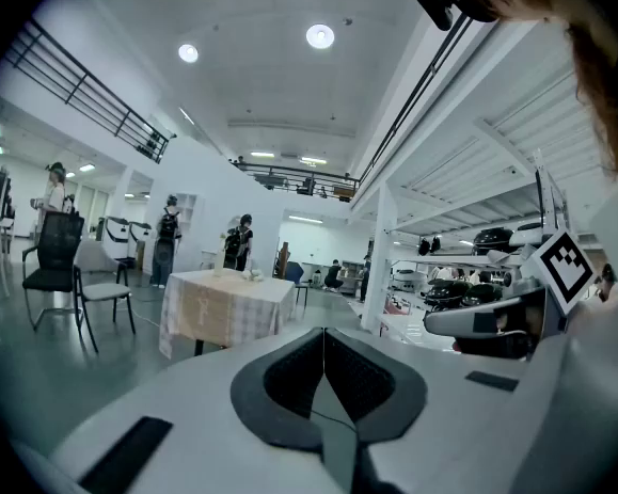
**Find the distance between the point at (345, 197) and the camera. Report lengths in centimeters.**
Estimated at 496.4 centimeters.

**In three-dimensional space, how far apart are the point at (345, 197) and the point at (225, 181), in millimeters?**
About 3456 millimeters.

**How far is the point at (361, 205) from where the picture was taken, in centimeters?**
Estimated at 364.5 centimeters.

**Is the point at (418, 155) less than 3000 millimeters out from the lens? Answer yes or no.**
yes

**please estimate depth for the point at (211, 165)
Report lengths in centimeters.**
Somewhere near 335.6 centimeters.

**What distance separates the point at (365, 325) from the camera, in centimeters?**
Somewhere near 214.4 centimeters.

